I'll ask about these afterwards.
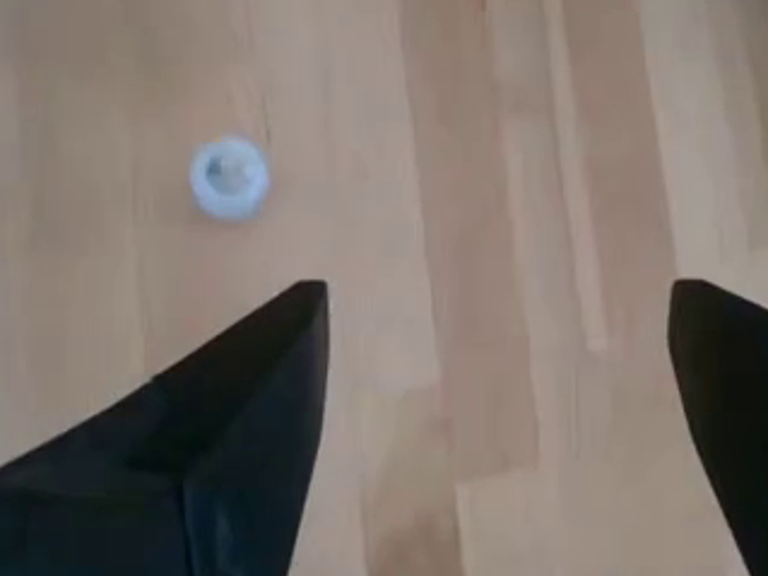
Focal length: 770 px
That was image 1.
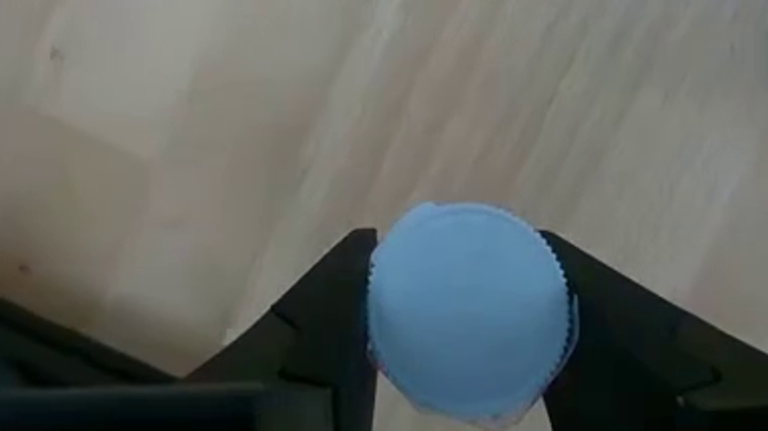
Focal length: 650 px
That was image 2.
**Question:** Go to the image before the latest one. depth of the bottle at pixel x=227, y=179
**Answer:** About 0.379 metres from the camera.

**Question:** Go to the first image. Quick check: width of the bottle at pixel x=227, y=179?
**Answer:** 0.037 metres

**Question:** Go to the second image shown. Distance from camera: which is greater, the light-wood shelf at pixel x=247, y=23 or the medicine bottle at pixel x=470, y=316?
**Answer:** The farther one is the light-wood shelf.

